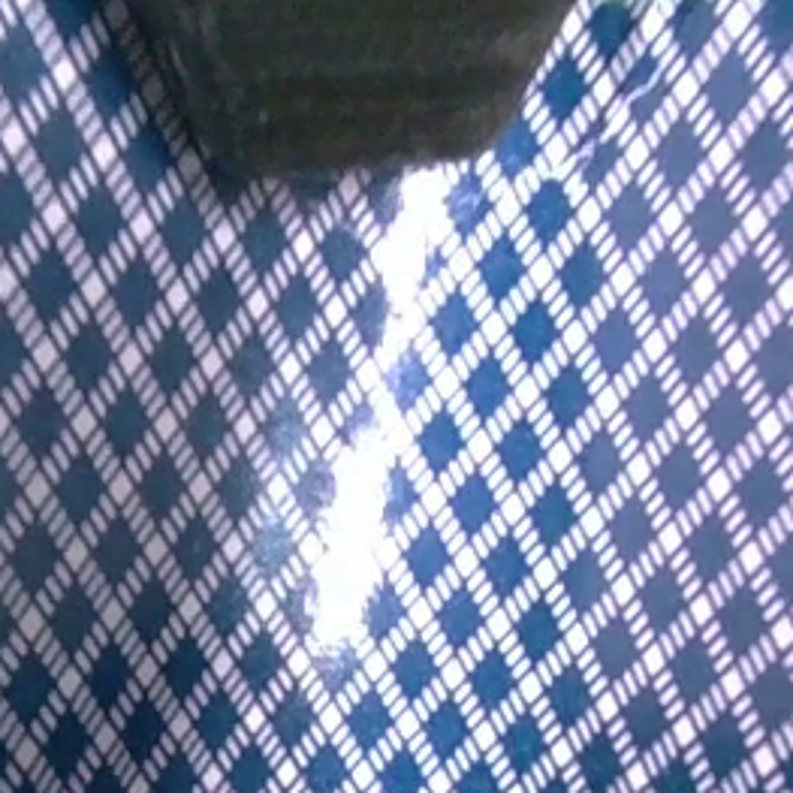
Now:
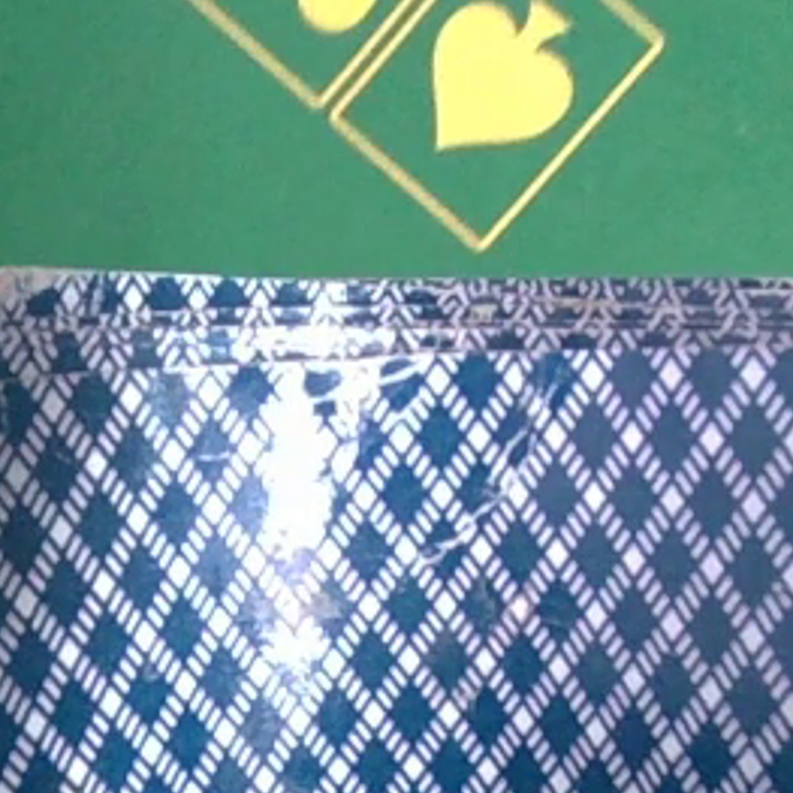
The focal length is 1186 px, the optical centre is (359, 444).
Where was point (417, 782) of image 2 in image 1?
moved
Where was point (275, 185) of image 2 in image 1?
hidden
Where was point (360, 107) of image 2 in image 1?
hidden
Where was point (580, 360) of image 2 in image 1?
moved
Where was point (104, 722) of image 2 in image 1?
moved
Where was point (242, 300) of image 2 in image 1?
moved
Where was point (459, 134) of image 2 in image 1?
hidden
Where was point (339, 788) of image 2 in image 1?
moved
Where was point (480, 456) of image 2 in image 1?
moved
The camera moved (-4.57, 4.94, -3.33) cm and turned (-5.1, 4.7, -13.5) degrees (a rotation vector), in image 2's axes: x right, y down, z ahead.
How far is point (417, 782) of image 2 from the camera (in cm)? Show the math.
Same point in image 1: it moved, so can't triangulate
Depth ≈ 6.0 cm
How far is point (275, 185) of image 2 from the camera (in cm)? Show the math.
Same point in image 1: hidden, so can't triangulate
Depth ≈ 25.0 cm
